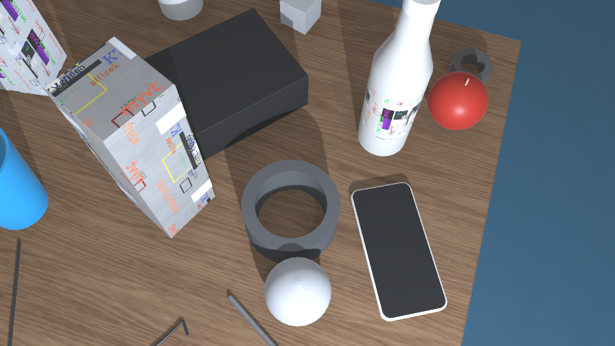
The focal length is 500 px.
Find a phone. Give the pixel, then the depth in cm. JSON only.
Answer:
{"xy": [397, 252], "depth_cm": 54.0}

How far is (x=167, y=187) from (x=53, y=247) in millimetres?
176

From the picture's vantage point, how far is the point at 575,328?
1.242 meters

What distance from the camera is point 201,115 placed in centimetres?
55.2

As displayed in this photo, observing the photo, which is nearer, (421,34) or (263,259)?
(421,34)

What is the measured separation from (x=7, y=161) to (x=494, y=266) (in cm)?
117.3

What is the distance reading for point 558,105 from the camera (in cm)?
153.8

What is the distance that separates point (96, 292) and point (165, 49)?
28.7cm

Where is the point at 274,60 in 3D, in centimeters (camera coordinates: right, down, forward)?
(-3.9, -13.4, 58.8)

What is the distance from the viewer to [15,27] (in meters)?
0.549

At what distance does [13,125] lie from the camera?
61.1cm

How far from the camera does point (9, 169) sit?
1.546ft

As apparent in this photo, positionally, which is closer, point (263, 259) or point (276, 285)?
point (276, 285)

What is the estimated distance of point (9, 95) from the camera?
0.631 metres

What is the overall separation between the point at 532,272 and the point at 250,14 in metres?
1.058

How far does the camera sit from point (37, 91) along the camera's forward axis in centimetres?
62.4

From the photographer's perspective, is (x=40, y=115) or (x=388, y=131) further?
(x=40, y=115)

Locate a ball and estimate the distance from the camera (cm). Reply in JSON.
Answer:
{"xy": [297, 291], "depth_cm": 46.1}

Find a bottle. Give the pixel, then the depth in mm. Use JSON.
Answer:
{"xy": [398, 79], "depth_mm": 472}

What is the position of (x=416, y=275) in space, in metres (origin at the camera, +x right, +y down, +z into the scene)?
(0.117, 0.109, 0.529)
